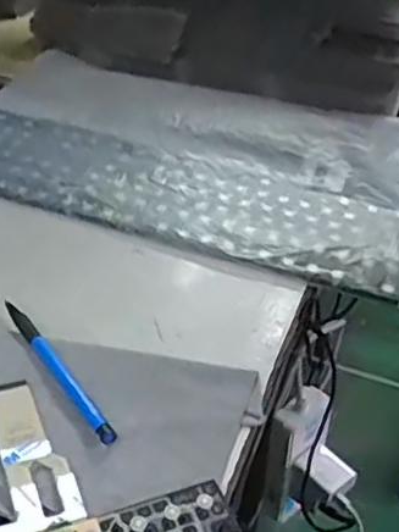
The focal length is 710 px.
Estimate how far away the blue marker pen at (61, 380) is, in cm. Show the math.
Edges: (6, 300), (112, 442)
Physical size across the view ≈ 11.0 cm
Size in the image = √((112 - 6)² + (442 - 300)²) = 177 px
Distance = focal length · physical size / size in the image = 710 · 11.0 / 177 = 44.1 cm
